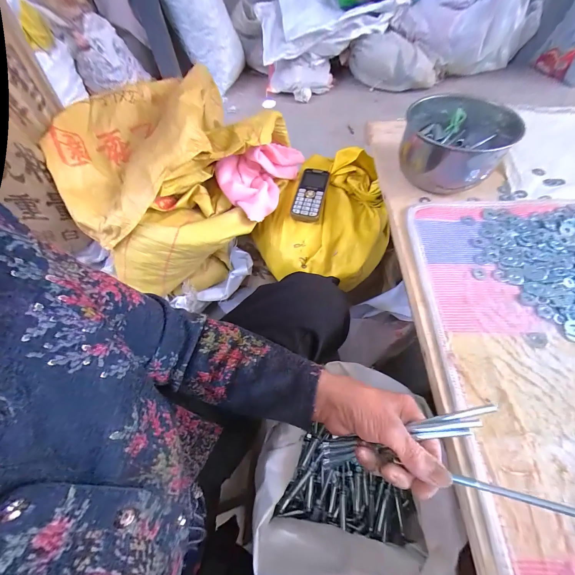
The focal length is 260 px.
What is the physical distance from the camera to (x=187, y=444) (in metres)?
0.353

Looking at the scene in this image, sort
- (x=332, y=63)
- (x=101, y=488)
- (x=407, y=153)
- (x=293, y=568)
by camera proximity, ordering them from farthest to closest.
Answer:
(x=332, y=63), (x=407, y=153), (x=293, y=568), (x=101, y=488)

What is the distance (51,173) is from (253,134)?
34.1 centimetres

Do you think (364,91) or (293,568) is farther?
(364,91)

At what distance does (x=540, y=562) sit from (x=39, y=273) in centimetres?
45.6

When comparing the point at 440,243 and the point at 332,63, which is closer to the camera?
the point at 440,243

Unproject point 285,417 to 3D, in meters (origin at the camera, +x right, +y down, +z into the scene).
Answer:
(-0.002, 0.152, 0.308)

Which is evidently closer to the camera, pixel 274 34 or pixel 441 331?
pixel 441 331

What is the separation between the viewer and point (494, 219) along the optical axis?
41.7 centimetres

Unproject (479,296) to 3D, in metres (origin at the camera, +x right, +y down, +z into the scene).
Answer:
(0.253, 0.011, 0.349)

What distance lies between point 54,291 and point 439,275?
417 millimetres

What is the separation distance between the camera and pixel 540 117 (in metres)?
0.557

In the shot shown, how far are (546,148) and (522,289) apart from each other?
1.167 ft

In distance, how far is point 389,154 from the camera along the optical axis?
1.772ft

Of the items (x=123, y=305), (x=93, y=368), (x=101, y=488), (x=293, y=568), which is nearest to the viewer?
(x=101, y=488)

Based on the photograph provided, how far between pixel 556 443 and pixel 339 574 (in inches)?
10.67

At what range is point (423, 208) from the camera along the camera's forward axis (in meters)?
0.430

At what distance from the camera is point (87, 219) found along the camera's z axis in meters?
0.458

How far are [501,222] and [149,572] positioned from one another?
578mm

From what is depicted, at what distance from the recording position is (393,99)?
1821mm

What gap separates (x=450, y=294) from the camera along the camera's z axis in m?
0.349

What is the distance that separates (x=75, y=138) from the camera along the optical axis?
0.474 meters

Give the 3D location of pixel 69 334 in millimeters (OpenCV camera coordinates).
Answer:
(-164, 35, 198)
